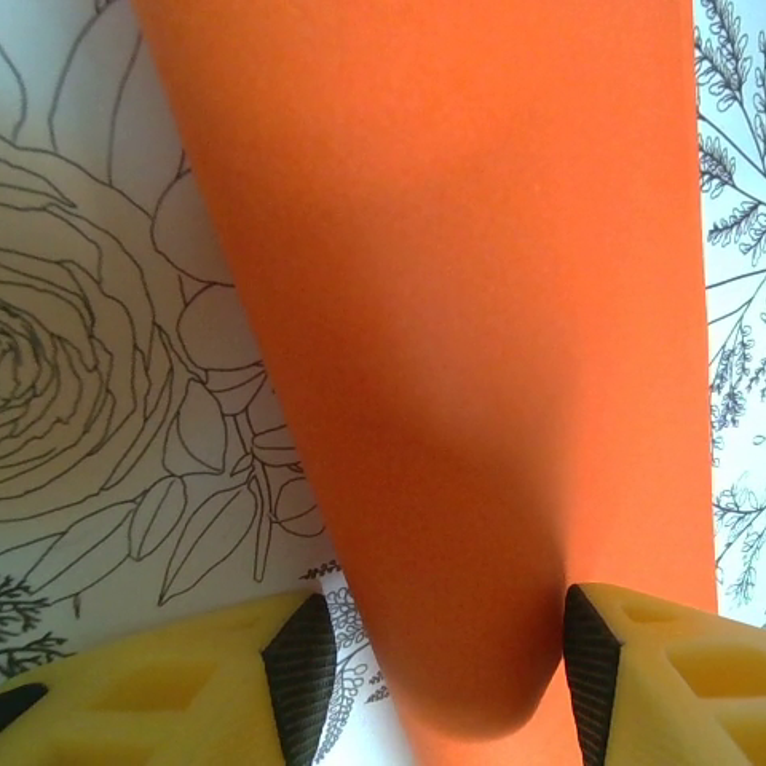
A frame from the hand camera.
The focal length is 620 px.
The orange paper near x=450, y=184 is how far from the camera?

77mm

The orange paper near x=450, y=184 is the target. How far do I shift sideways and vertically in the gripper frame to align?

right: 1mm / up: 60mm

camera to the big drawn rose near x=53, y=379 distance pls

66mm

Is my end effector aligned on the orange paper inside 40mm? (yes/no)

no

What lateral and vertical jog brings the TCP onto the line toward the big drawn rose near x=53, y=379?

left: 42mm / up: 43mm

